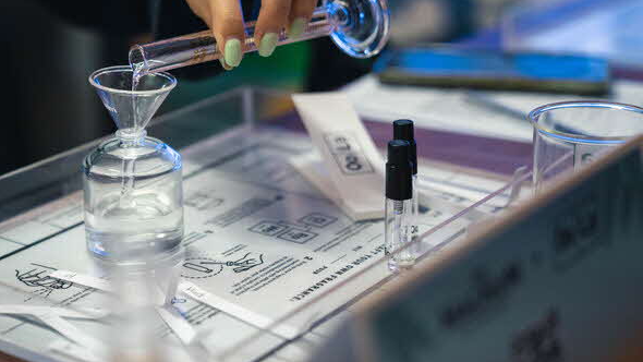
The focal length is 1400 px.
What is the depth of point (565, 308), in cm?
51.8
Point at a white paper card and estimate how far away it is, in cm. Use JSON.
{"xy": [344, 152], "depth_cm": 72.8}
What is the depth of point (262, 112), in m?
0.828
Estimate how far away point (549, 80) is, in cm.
90.5
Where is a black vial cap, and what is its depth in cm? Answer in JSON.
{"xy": [399, 171], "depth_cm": 63.2}
